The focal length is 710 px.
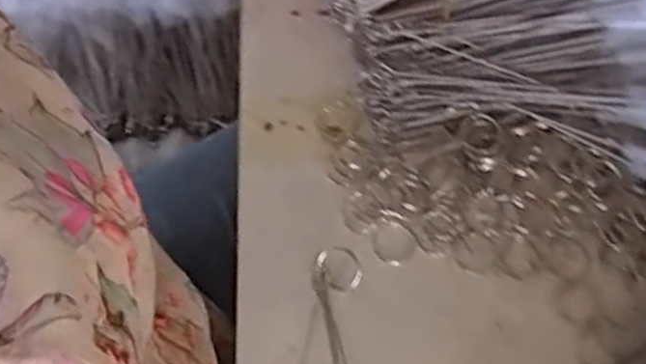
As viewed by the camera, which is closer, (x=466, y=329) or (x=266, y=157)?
(x=466, y=329)

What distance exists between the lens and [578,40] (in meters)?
0.42

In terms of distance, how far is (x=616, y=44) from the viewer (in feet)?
1.37

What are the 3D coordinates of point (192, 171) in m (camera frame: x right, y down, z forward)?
(-0.094, -0.009, 0.537)

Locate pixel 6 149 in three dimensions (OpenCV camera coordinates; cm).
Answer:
(-10.8, -1.2, 25.9)

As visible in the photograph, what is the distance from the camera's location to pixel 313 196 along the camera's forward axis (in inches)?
16.78

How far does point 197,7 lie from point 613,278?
2.002 ft

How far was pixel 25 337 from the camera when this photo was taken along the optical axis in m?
0.23

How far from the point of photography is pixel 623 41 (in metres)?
0.42

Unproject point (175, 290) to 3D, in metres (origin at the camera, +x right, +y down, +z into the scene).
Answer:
(-0.074, 0.054, 0.379)

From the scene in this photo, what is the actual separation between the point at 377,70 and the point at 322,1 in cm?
7.8

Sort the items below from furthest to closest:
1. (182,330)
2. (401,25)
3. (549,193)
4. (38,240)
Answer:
(401,25)
(549,193)
(182,330)
(38,240)

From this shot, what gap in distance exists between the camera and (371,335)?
387mm

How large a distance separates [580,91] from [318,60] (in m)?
0.17

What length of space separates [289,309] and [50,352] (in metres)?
0.18

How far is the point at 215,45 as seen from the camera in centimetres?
83.2

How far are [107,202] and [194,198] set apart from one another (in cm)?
23.4

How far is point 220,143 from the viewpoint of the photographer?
53.8cm

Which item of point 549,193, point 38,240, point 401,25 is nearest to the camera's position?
point 38,240

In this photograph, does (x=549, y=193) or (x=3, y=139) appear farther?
(x=549, y=193)

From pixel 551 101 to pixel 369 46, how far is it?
0.402ft

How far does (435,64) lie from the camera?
43.6 cm
